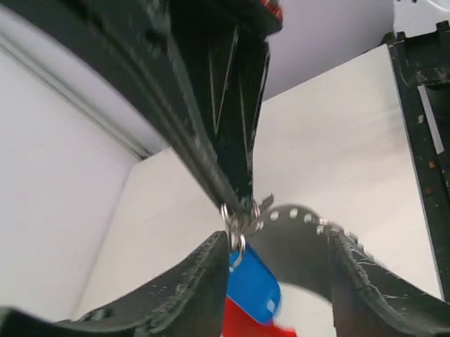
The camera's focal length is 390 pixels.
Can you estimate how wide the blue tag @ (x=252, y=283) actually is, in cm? 2.1
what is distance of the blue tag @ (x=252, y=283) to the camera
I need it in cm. 17.5
